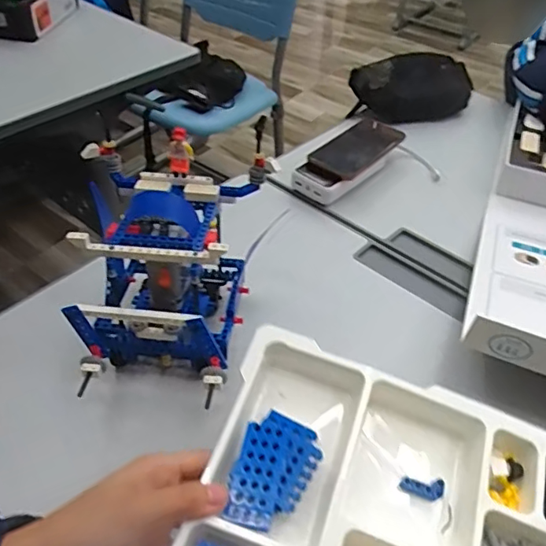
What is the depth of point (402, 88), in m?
0.91
